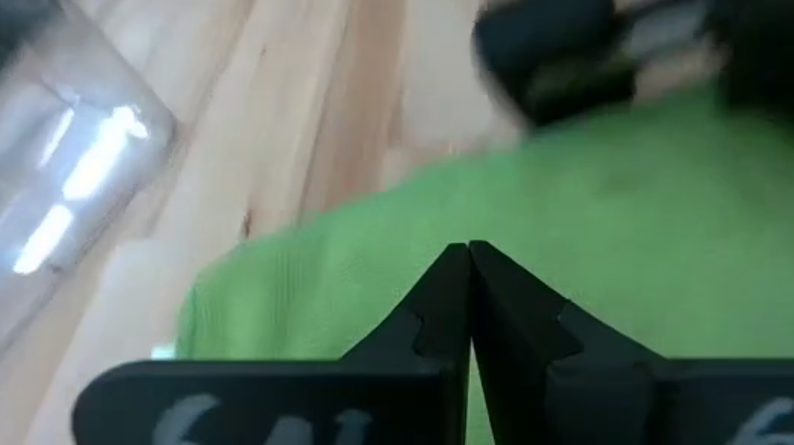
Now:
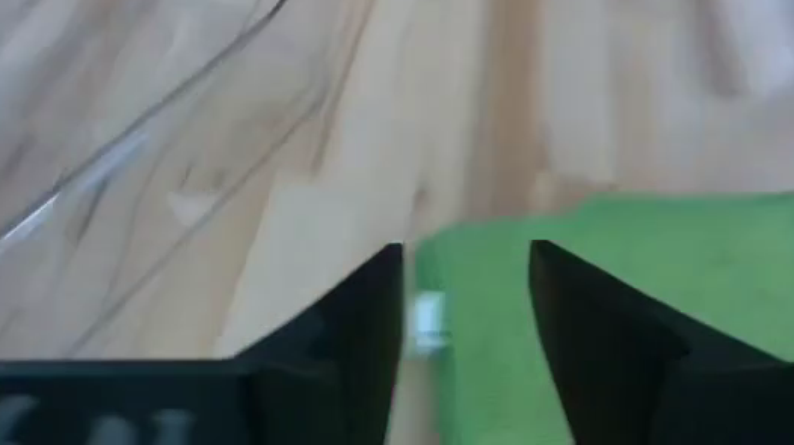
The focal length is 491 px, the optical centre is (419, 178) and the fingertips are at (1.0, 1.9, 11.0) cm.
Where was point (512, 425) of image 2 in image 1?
out of view
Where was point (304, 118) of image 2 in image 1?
[153, 170]
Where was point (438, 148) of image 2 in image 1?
[277, 158]
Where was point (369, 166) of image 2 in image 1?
[203, 203]
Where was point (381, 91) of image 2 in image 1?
[230, 118]
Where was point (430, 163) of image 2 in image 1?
[264, 179]
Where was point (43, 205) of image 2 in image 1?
out of view
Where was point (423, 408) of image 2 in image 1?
out of view
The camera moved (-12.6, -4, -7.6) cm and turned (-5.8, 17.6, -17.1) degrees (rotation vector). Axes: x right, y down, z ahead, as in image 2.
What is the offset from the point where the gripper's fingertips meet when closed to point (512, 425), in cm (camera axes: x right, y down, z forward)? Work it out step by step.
In image 1: out of view, so can't triangulate
Depth by eye: about 19.5 cm
Right of the camera = (x - centre x) * depth / focal length = (512 - 419) * 19.5 / 491 = 3.7 cm
Down from the camera = (y - centre y) * depth / focal length = (425 - 178) * 19.5 / 491 = 9.8 cm
Offset = (right, down, depth) - fingertips = (3.7, 9.8, 19.5) - (1.0, 1.9, 11.0) = (2.7, 7.9, 8.5) cm
Would closing now pinch that exact spot? no
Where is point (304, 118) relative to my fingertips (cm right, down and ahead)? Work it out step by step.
In image 1: (153, 170)
Lens distortion: small
Without the rotation = (153, 170) rotated by (5.8, -17.6, 17.1) degrees = (-67, -16)
Shift in x = -67 - 304 = -371 px
Pixels from centre = -67 - 419 = -486 px
Depth = (focal length * move right - pixels from centre * move ahead) / shift = (491 * (-12.6) - (-486) * (-7.6)) / (-371) = (-6186.6 - 3693.6) / (-371) = -9880.2 / (-371) = 26.6 cm
Right of the camera = (x - centre x) * depth / focal length = (304 - 419) * 26.6 / 491 = -6.2 cm
Down from the camera = (y - centre y) * depth / focal length = (118 - 178) * 26.6 / 491 = -3.3 cm
Offset = (right, down, depth) - fingertips = (-6.2, -3.3, 26.6) - (1.0, 1.9, 11.0) = (-7.2, -5.2, 15.6) cm
Would closing now pinch that exact spot? no
